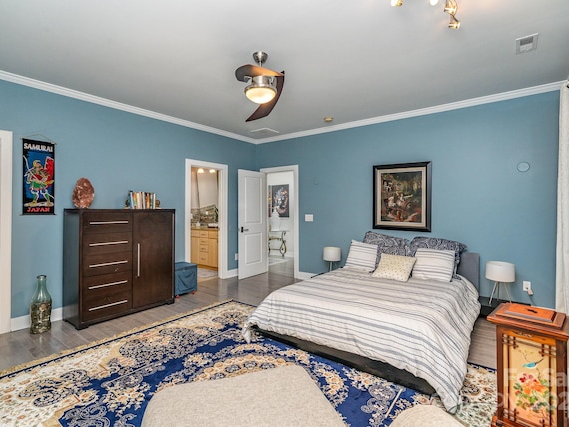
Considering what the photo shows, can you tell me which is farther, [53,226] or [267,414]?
[53,226]

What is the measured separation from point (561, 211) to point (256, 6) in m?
3.26

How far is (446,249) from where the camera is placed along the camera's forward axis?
12.8ft

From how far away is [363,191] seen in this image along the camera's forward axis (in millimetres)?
4974

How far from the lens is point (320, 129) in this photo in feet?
17.7

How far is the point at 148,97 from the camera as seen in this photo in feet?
12.8

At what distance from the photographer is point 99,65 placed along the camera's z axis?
3039 mm

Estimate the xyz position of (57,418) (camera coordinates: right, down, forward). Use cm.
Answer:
(-142, 128, 193)

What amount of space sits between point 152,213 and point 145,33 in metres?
2.21

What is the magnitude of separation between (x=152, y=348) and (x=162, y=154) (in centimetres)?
291

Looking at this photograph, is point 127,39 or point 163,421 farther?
point 127,39

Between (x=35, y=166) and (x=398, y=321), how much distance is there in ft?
13.3

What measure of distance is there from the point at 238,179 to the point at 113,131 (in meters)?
2.21

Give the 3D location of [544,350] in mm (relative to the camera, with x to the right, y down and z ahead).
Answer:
(1234, 650, 1451)

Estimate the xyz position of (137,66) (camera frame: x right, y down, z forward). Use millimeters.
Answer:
(-1451, -1452, 3053)

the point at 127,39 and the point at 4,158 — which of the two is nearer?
the point at 127,39

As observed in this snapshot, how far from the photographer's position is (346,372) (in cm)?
246

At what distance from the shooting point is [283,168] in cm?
597

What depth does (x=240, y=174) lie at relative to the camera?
5741 millimetres

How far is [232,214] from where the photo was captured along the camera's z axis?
5.86m

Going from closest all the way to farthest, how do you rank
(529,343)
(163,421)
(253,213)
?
(163,421) → (529,343) → (253,213)

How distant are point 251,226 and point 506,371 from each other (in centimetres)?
480

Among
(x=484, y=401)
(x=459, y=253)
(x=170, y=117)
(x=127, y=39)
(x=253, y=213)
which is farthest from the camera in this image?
(x=253, y=213)
